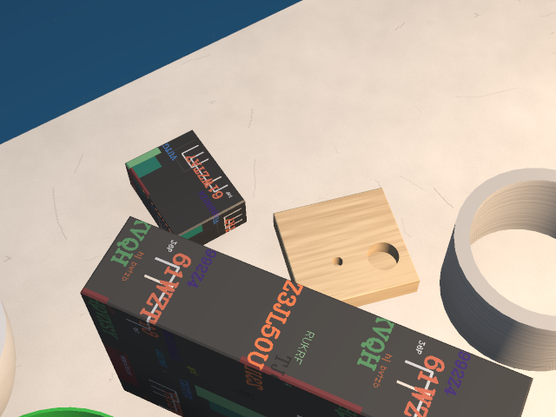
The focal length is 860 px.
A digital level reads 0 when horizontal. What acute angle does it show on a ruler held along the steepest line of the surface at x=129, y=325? About 90°.
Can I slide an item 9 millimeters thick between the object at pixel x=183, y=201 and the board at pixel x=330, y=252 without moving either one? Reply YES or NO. YES.
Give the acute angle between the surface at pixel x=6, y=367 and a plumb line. About 6°.
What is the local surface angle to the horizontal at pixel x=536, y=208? About 90°.
